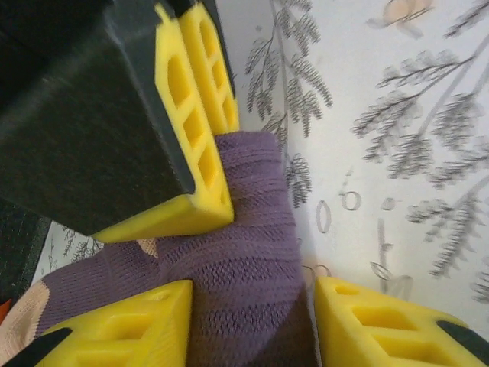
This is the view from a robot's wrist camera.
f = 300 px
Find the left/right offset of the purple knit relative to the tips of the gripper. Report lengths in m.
0.001 m left
